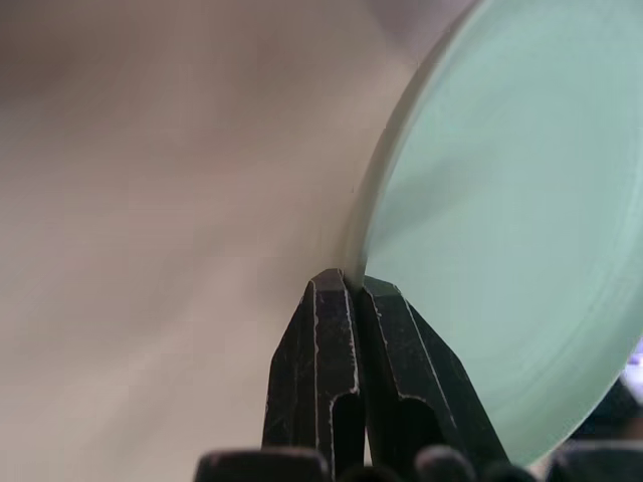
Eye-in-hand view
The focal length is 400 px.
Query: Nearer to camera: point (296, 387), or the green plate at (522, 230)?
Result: Point (296, 387)
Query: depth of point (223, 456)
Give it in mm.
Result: 47 mm
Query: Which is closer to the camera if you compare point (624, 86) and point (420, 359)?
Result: Point (420, 359)
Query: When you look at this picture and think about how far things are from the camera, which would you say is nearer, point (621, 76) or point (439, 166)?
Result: Point (439, 166)
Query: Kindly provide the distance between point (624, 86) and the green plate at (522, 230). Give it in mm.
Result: 64 mm
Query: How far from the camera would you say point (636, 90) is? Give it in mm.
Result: 145 mm
